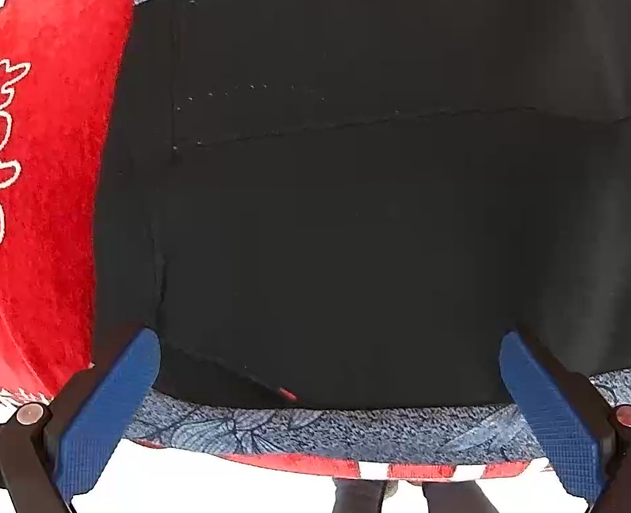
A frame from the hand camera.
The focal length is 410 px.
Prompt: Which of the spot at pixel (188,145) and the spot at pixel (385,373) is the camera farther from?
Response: The spot at pixel (188,145)

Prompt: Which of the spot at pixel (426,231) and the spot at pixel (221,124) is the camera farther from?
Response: The spot at pixel (221,124)

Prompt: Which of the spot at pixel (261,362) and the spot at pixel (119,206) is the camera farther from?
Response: The spot at pixel (119,206)

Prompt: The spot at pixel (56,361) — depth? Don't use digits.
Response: Two hundred sixty-three millimetres

